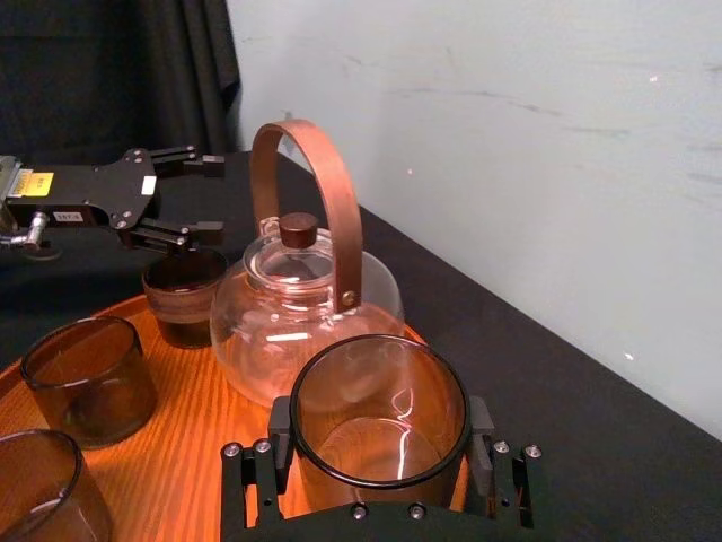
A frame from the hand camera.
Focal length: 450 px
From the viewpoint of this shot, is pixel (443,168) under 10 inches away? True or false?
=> false
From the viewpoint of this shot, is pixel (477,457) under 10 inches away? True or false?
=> true
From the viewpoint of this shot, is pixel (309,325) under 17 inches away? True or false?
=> true
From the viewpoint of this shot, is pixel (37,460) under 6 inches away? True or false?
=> false
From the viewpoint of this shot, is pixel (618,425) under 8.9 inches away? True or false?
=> false
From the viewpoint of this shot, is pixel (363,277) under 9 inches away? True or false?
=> false
